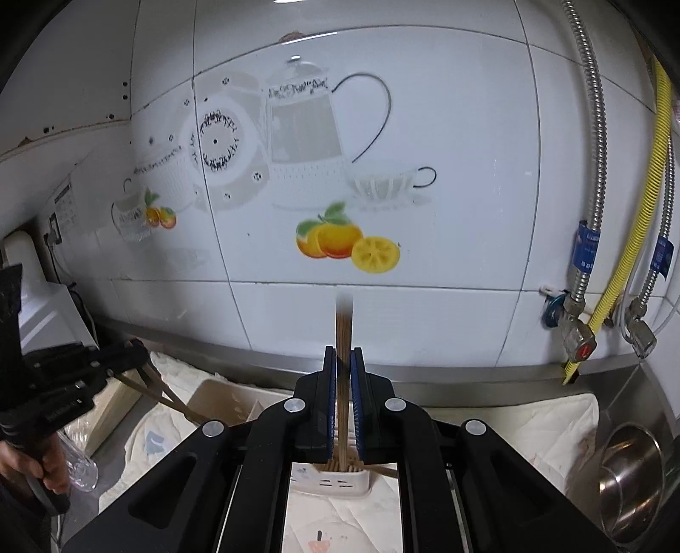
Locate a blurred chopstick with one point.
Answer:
[342,340]

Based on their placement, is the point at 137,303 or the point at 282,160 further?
the point at 137,303

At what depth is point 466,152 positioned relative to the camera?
6.93 inches

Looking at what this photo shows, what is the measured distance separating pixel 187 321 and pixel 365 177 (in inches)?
13.25

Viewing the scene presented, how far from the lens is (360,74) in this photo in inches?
6.30

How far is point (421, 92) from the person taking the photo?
0.158 metres

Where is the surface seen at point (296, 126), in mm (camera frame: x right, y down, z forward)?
(-37, -141, 194)

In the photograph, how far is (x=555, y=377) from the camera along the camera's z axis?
237 mm

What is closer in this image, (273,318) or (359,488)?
(359,488)

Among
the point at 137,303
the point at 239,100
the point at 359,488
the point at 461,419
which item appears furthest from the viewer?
the point at 137,303

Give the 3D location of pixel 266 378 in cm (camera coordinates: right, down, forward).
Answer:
(-9.9, 12.0, 33.0)

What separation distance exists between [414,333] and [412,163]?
17.5 centimetres

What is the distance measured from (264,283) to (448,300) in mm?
200

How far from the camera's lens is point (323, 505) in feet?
0.789

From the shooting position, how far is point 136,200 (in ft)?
0.874

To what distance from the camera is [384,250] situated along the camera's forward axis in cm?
23.7

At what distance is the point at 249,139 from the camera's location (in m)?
0.206

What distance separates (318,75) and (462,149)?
136 mm
